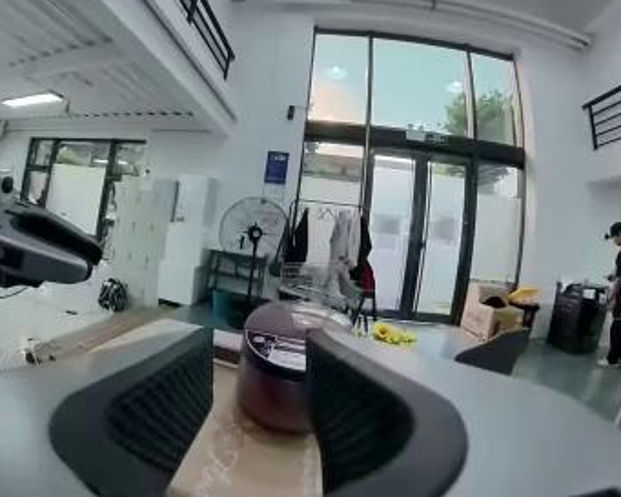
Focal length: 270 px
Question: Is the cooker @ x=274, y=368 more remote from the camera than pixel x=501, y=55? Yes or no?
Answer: no

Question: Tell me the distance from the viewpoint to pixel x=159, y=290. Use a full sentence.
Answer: Pixel x=159, y=290 is at a depth of 330 centimetres.

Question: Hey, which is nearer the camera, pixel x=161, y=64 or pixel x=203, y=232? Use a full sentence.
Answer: Of pixel x=203, y=232 and pixel x=161, y=64, the one nearer the lens is pixel x=161, y=64.

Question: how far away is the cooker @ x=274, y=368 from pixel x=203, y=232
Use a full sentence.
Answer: The distance from pixel x=203, y=232 to the cooker @ x=274, y=368 is 319 centimetres.

